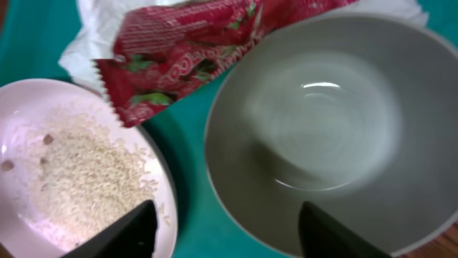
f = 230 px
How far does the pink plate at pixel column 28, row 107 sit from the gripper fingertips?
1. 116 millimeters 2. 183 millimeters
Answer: 2. 183 millimeters
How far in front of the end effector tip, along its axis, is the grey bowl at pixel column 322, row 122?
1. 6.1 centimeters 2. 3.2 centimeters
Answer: 1. 6.1 centimeters
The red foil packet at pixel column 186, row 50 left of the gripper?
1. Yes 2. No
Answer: 1. Yes
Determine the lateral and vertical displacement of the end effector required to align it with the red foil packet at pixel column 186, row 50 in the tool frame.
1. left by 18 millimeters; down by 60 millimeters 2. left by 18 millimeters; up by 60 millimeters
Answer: 2. left by 18 millimeters; up by 60 millimeters
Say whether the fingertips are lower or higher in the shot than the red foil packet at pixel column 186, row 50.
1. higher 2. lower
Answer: 2. lower
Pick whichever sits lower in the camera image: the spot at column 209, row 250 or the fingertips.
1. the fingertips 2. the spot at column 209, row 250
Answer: 2. the spot at column 209, row 250
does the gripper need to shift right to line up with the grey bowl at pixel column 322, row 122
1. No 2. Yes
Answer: 2. Yes
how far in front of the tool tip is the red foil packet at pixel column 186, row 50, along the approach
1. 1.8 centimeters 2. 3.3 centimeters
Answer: 2. 3.3 centimeters
